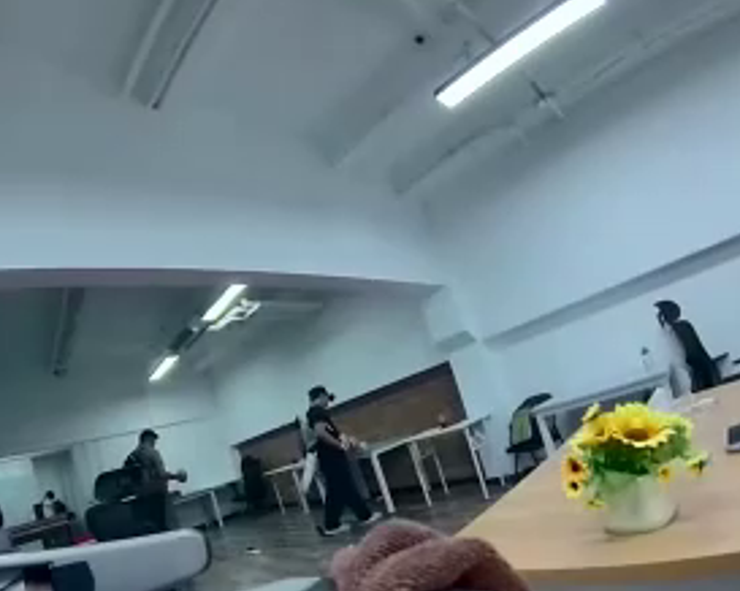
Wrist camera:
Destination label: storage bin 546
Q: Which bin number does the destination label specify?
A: The label specifies storage bin 546.
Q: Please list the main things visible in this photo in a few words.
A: People, tables, chairs, ceiling lights, artificial-looking flowers
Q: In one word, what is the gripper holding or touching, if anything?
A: Nothing
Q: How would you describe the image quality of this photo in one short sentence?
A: The image is somewhat blurry and low in detail, with a cool bluish tint.
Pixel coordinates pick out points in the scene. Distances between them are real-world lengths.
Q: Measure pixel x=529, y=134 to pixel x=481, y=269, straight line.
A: My estimate is 1.36 m.
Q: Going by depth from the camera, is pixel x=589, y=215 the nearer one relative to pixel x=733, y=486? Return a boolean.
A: false
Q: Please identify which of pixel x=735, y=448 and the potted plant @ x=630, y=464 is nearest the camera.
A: That's the potted plant @ x=630, y=464.
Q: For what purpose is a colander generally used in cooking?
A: Draining or rinsing food
